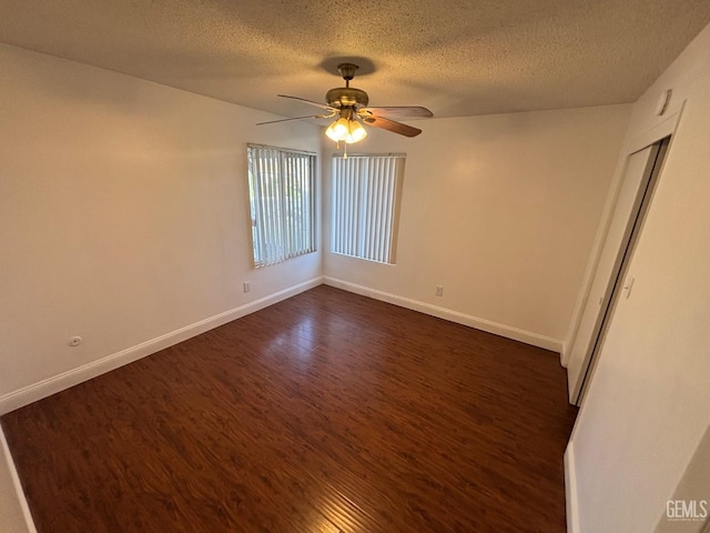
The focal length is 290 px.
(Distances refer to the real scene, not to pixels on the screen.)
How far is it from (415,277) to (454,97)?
2048 mm

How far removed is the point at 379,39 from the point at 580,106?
6.82 feet

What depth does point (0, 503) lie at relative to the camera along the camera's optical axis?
1173 millimetres

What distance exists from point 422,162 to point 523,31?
2.07 meters

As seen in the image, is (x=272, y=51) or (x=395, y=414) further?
(x=395, y=414)

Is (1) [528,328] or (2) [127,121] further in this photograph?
(1) [528,328]

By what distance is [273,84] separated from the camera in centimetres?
220

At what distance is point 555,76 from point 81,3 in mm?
2472

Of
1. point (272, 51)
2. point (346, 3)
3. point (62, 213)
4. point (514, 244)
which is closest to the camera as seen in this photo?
point (346, 3)

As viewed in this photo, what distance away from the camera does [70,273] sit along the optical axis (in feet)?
7.04

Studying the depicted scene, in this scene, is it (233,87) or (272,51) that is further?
(233,87)

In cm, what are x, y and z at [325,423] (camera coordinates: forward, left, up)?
(205, 21, -110)

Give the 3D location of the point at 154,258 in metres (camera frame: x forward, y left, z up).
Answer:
(2.58, 1.77, 0.07)

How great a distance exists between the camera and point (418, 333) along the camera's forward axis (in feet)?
10.8

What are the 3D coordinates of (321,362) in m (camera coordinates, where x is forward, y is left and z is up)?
(2.71, 0.31, -0.89)

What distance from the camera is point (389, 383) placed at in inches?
97.3

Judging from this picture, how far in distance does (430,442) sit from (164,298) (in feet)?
8.45

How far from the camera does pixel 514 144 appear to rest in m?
2.85

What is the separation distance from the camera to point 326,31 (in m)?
1.37

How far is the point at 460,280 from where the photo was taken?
11.3 feet

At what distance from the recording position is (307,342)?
3.03 metres

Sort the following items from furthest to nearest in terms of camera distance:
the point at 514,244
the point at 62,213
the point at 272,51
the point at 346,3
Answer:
the point at 514,244, the point at 62,213, the point at 272,51, the point at 346,3

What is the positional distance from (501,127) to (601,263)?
1542 mm
